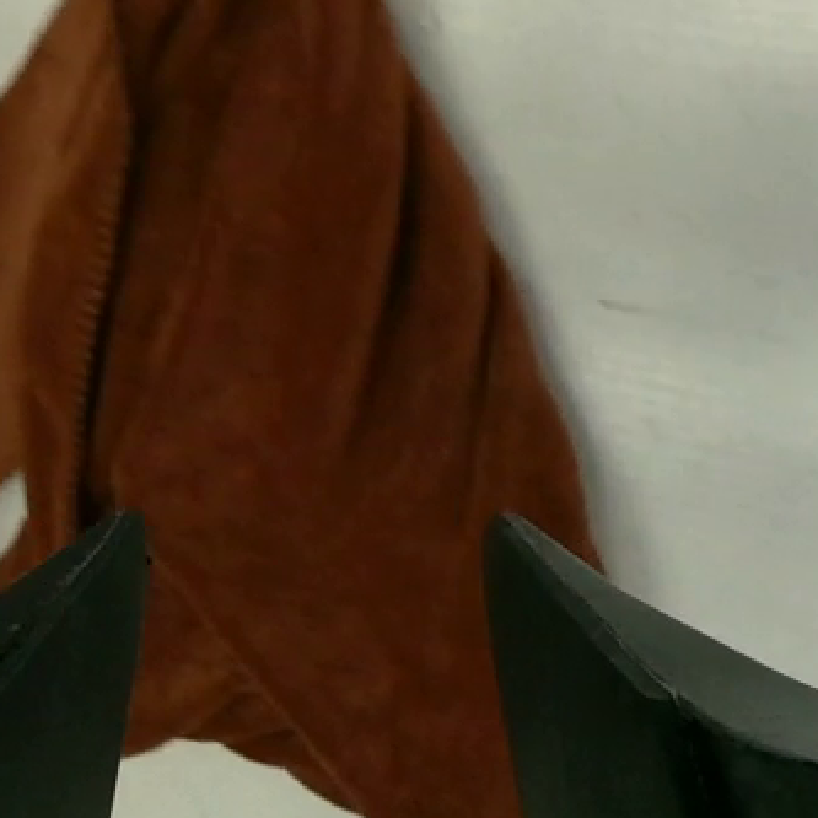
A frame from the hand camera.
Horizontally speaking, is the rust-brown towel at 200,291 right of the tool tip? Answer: No
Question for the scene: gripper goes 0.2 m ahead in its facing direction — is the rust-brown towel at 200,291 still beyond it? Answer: No
